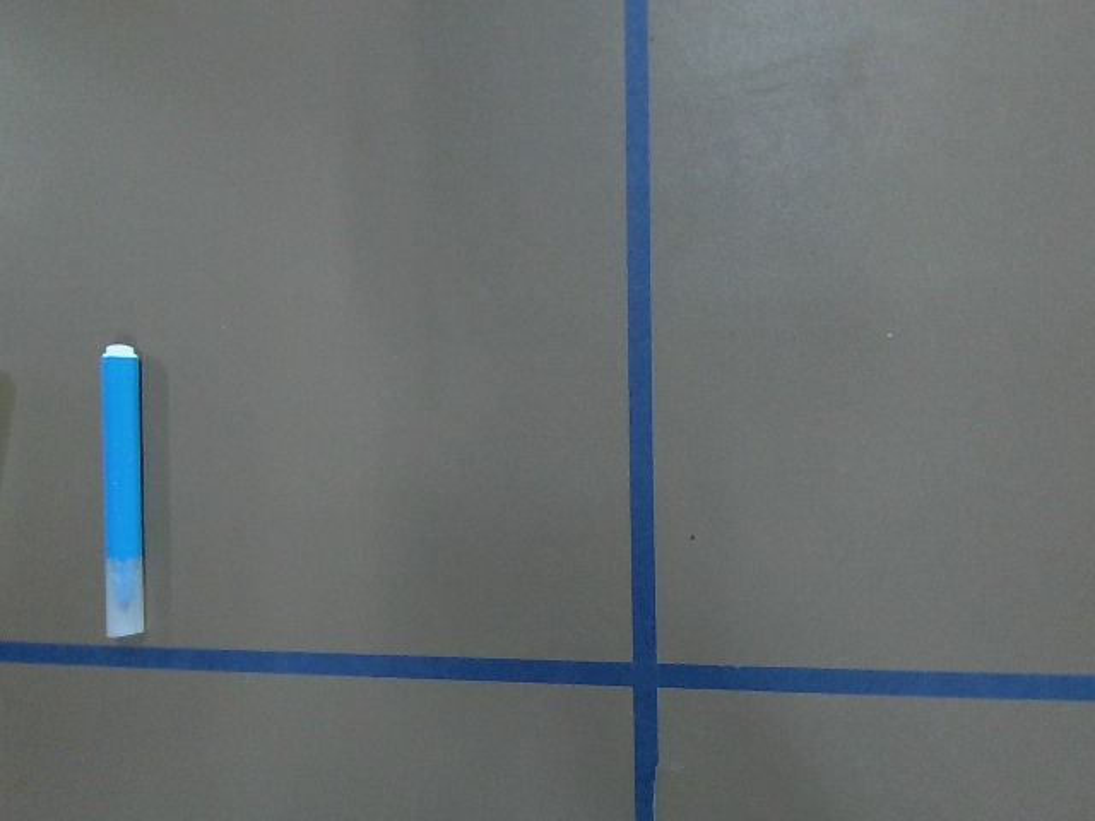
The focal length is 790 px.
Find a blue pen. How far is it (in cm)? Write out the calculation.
Pixel: (120, 496)
Opposite edges: (120, 344), (126, 636)
Size in the image = sqrt((126 - 120)^2 + (636 - 344)^2) = 292 px
Real size: about 13.6 cm
Depth = focal length * real size / size in the image = 790 * 13.6 / 292 = 36.8 cm
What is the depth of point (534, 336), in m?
0.346
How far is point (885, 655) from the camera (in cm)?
31.7
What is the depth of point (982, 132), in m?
0.321
